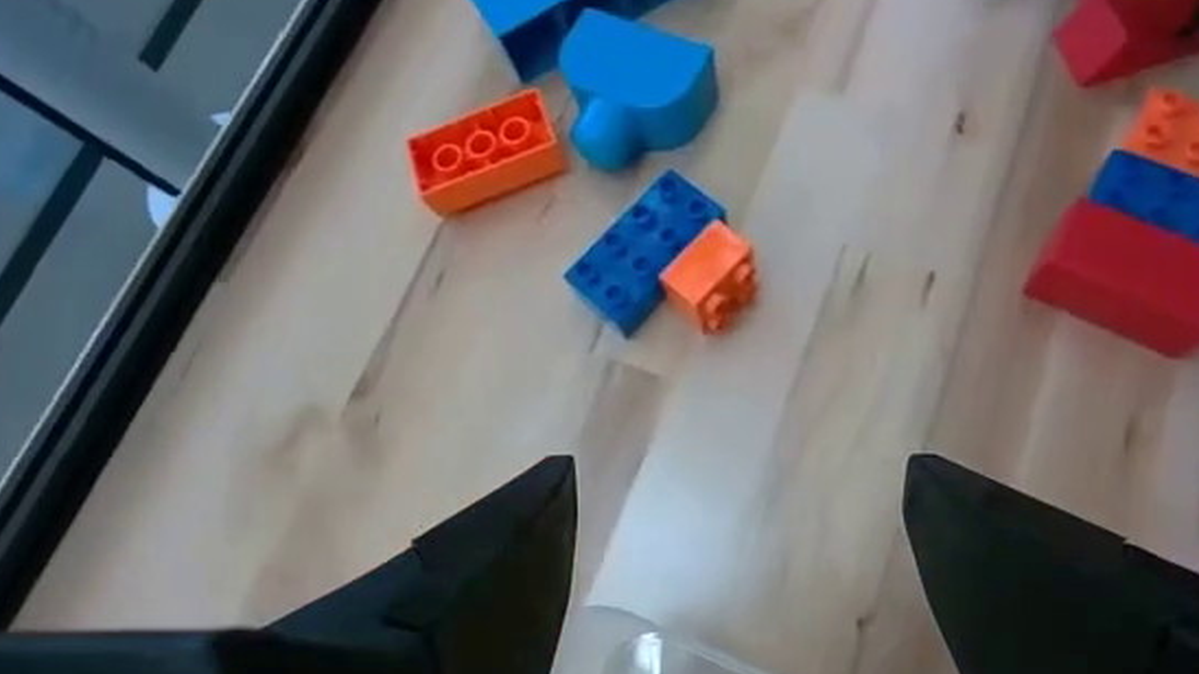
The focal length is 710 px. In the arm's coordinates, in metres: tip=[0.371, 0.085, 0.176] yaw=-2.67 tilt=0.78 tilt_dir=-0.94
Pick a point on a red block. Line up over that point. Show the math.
Red block: at (1145, 283)
Going straight down, the gripper lands at: (772, 601)
Offset right in the picture: about 0.134 m
Offset up in the picture: about 0.098 m
Picture right, in the arm's axes = (cos(yaw), sin(yaw)) = (cos(-2.67), sin(-2.67)) = (-0.891, -0.454)
Picture up, in the arm's axes = (-sin(yaw), cos(yaw)) = (0.454, -0.891)
Move = offset right * picture right + offset up * picture up = 0.134 * (-0.891, -0.454) + 0.098 * (0.454, -0.891) = (-0.075, -0.148) m
New position = tip + move = (0.371, 0.085) + (-0.075, -0.148) = (0.296, -0.063) m
Length of the move = sqrt((-0.075)^2 + (-0.148)^2) = 0.166 m
Already lined up (within 0.02 m)? 0.166 >= 0.02, so no
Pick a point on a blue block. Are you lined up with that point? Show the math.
Blue block: at (664, 219)
Going straight down, the gripper lands at: (772, 601)
Offset right in the picture: about -0.035 m
Offset up in the picture: about 0.143 m
Picture right, in the arm's axes = (cos(yaw), sin(yaw)) = (cos(-2.67), sin(-2.67)) = (-0.891, -0.454)
Picture up, in the arm's axes = (-sin(yaw), cos(yaw)) = (0.454, -0.891)
Move = offset right * picture right + offset up * picture up = -0.035 * (-0.891, -0.454) + 0.143 * (0.454, -0.891) = (0.096, -0.112) m
New position = tip + move = (0.371, 0.085) + (0.096, -0.112) = (0.467, -0.027) m
Length of the move = sqrt(0.096^2 + (-0.112)^2) = 0.148 m
Lined up (within 0.02 m)? 0.148 >= 0.02, so no
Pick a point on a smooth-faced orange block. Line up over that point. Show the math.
Smooth-faced orange block: at (495, 152)
Going straight down, the gripper lands at: (772, 601)
Offset right in the picture: about -0.109 m
Offset up in the picture: about 0.183 m
Picture right, in the arm's axes = (cos(yaw), sin(yaw)) = (cos(-2.67), sin(-2.67)) = (-0.891, -0.454)
Picture up, in the arm's axes = (-sin(yaw), cos(yaw)) = (0.454, -0.891)
Move = offset right * picture right + offset up * picture up = -0.109 * (-0.891, -0.454) + 0.183 * (0.454, -0.891) = (0.180, -0.114) m
New position = tip + move = (0.371, 0.085) + (0.180, -0.114) = (0.551, -0.029) m
Length of the move = sqrt(0.180^2 + (-0.114)^2) = 0.213 m
Already lined up (within 0.02 m)? 0.213 >= 0.02, so no
